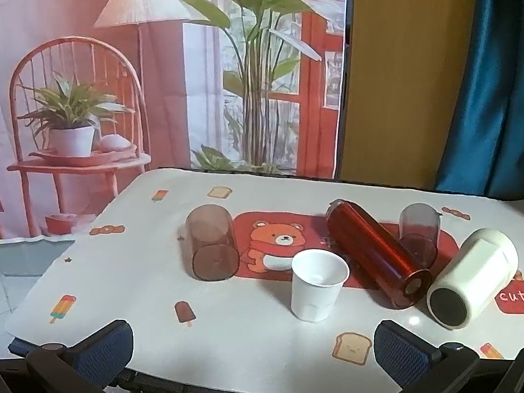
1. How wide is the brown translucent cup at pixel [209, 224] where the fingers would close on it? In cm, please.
6.3
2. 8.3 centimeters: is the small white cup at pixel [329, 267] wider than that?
No
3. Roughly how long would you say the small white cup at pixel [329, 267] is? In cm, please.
8.4
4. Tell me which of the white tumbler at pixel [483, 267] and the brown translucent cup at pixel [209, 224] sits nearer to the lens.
white tumbler
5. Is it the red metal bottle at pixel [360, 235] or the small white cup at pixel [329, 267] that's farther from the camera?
red metal bottle
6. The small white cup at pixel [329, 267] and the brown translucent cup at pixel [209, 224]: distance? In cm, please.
17.1
